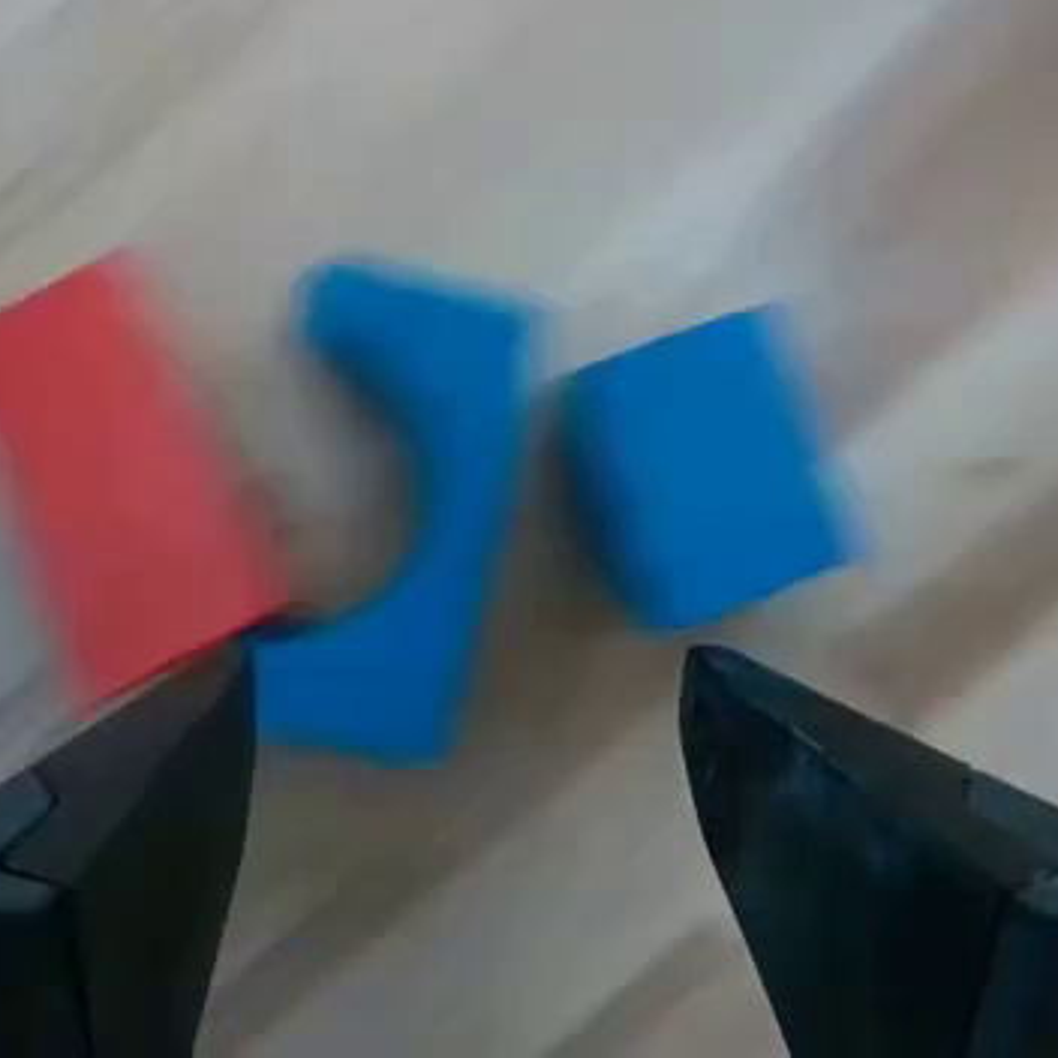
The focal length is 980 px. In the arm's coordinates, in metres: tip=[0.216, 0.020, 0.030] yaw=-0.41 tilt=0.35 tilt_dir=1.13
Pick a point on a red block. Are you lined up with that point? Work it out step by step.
Red block: pixel (154, 560)
Spot straight below the gripper: (472, 679)
Gap right in the image ≈ -0.042 m
Gap up in the image ≈ 0.014 m
Image right, in the arm's axes = (cos(yaw), sin(yaw)) = (cos(-0.41), sin(-0.41)) = (0.917, -0.399)
Image up, in the arm's axes = (-sin(yaw), cos(yaw)) = (0.399, 0.917)
Move = gap right × image right + gap up × image up = -0.042 × (0.917, -0.399) + 0.014 × (0.399, 0.917) = (-0.033, 0.030) m
Goal = tip + move = (0.216, 0.020) + (-0.033, 0.030) = (0.183, 0.050) m
Distance to move = √((-0.033)² + 0.030²) = 0.045 m
Lined up (within 0.02 m)? 0.045 ≥ 0.02, so no
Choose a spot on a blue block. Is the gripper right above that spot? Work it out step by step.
Blue block: pixel (701, 491)
Spot straight below the gripper: (472, 679)
Gap right in the image ≈ 0.033 m
Gap up in the image ≈ 0.023 m
Image right, in the arm's axes = (cos(yaw), sin(yaw)) = (cos(-0.41), sin(-0.41)) = (0.917, -0.399)
Image up, in the arm's axes = (-sin(yaw), cos(yaw)) = (0.399, 0.917)
Move = gap right × image right + gap up × image up = 0.033 × (0.917, -0.399) + 0.023 × (0.399, 0.917) = (0.039, 0.008) m
Goal = tip + move = (0.216, 0.020) + (0.039, 0.008) = (0.255, 0.028) m
Distance to move = √(0.039² + 0.008²) = 0.040 m
Lined up (within 0.02 m)? 0.040 ≥ 0.02, so no
